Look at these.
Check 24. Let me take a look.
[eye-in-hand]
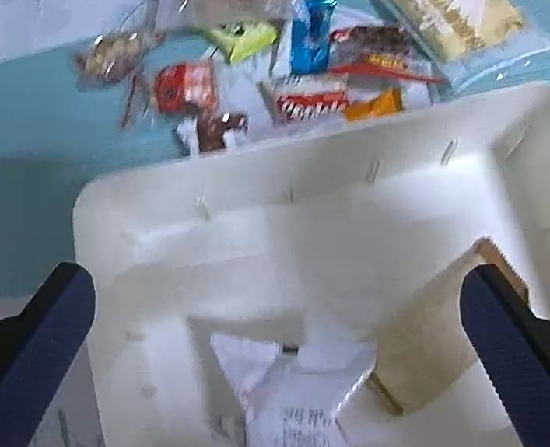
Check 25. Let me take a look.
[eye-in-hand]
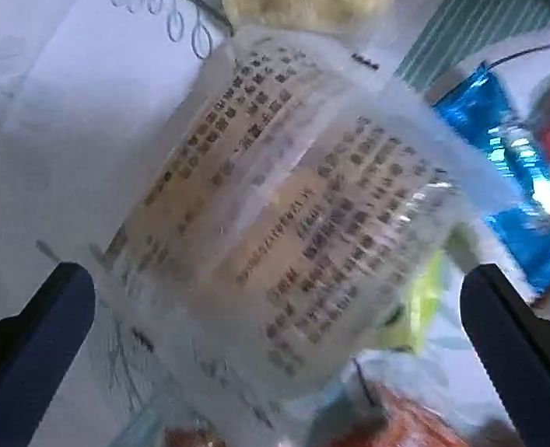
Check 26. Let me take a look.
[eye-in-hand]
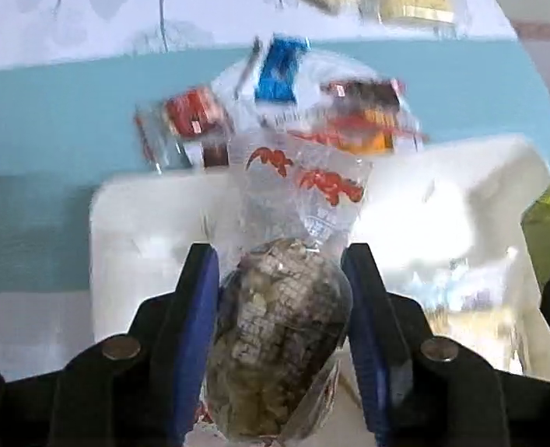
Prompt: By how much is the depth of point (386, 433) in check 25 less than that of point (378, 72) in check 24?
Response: 16.4 cm.

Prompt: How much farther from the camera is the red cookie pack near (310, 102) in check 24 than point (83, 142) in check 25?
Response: 15.1 cm.

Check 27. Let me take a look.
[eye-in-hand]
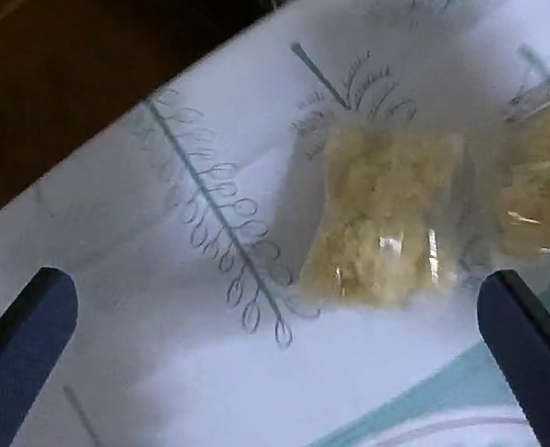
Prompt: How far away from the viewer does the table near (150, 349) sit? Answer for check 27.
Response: Around 24.0 cm.

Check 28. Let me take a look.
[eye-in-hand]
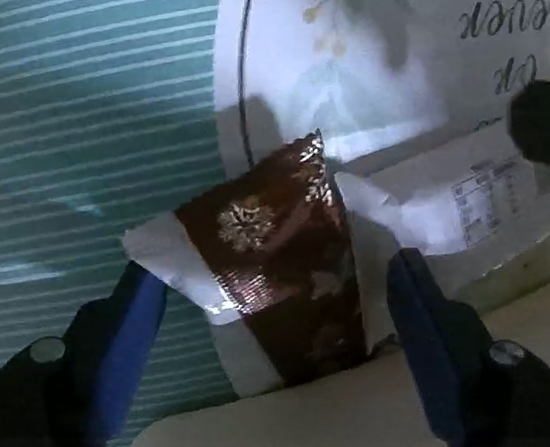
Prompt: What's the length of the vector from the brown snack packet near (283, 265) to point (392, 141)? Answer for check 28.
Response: Around 4.8 cm.

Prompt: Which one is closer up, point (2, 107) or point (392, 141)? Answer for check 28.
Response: Point (2, 107).

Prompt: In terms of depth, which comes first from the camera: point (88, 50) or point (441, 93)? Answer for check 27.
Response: Point (441, 93).

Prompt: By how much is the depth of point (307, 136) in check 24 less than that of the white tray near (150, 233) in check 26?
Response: 7.5 cm.

